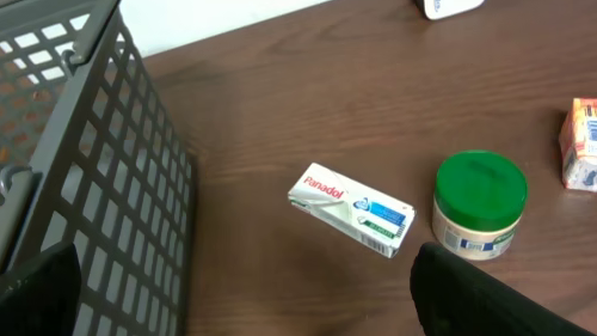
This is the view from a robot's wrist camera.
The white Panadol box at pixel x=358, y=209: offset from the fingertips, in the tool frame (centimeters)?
Right: 11.2cm, then down: 17.4cm, then forward: 24.0cm
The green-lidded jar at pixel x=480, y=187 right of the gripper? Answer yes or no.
Yes
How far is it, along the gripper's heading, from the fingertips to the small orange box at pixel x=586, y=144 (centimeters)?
22.7cm
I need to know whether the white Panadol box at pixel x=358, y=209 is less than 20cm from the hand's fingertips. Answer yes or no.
No
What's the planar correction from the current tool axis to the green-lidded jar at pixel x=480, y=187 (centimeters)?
Right: 18.9cm, then down: 10.8cm
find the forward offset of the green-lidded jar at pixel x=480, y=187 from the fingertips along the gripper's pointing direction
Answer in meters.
0.186m
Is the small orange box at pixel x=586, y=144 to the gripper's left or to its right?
Right
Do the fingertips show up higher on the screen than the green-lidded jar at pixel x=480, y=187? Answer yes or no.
No
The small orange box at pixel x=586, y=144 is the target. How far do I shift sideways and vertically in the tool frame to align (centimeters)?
Right: 30.1cm, then down: 9.2cm
